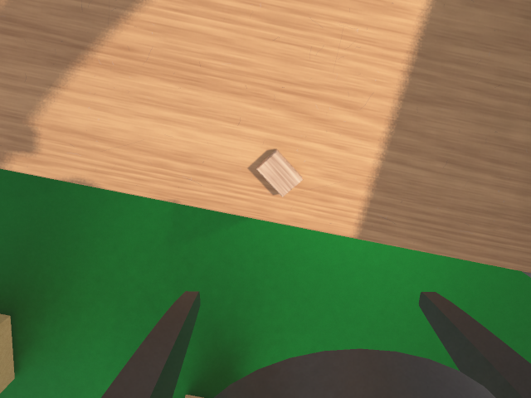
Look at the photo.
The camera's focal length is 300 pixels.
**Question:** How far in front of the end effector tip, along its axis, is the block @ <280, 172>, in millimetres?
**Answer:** About 217 mm

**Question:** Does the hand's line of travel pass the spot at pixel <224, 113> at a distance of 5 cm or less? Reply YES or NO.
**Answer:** NO

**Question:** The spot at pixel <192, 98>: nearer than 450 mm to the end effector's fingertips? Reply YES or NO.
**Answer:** YES

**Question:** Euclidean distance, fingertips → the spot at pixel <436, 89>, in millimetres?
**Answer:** About 295 mm

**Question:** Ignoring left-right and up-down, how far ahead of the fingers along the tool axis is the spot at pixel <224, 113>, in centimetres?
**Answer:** About 23.5 cm

